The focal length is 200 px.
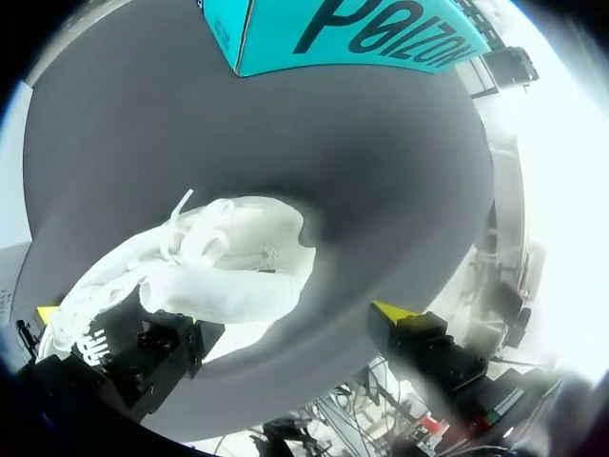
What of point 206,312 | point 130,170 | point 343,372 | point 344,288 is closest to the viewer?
point 206,312

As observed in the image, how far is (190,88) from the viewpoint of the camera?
128mm

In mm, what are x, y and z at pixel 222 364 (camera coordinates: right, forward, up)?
(-78, 164, -138)

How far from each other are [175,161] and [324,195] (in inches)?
5.33

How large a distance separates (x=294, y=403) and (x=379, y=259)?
0.748 ft

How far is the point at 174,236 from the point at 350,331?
21.0cm

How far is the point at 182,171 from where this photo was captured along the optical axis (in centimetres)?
13.9

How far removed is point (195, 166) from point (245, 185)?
0.04 meters

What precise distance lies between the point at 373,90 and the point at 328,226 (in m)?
0.18

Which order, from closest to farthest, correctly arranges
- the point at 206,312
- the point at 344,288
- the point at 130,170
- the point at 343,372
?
the point at 206,312 → the point at 130,170 → the point at 344,288 → the point at 343,372

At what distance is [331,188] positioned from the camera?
0.18m

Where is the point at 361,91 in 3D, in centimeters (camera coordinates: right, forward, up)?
(7.3, 18.4, 16.1)

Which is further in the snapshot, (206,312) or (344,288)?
(344,288)

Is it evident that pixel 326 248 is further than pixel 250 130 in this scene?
Yes

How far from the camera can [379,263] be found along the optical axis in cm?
21.4

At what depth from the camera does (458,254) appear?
290 millimetres

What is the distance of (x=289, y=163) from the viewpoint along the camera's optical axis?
0.550ft

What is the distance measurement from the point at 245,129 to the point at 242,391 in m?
0.28

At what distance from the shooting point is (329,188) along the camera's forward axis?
183 mm

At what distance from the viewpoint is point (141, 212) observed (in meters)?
0.13

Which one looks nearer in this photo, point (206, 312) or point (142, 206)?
point (206, 312)

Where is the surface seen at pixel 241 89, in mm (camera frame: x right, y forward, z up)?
(-51, 144, 129)

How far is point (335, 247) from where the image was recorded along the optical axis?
0.19 meters
